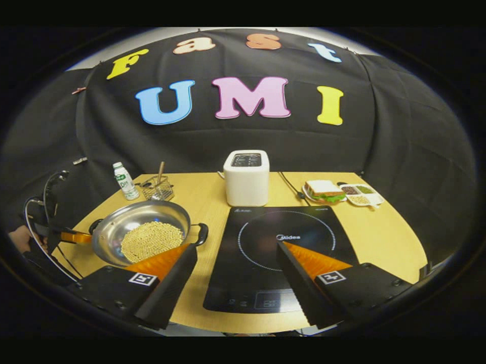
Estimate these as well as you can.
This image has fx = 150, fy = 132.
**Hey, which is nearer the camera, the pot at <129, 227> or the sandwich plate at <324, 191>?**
The closer one is the pot.

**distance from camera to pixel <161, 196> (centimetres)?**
Approximately 46.6 centimetres.

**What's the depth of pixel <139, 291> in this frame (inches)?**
Close to 1.6 inches.

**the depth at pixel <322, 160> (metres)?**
0.766 metres from the camera.

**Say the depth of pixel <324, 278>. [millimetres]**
Its depth is about 61 millimetres.

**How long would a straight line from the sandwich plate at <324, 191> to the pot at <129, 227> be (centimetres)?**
Around 56.5 centimetres, point to point.

